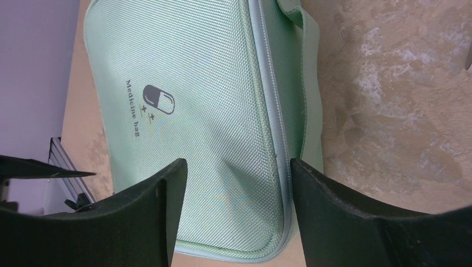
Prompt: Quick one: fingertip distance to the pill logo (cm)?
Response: 8.2 centimeters

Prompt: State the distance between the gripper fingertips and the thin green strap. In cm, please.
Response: 10.2 centimeters

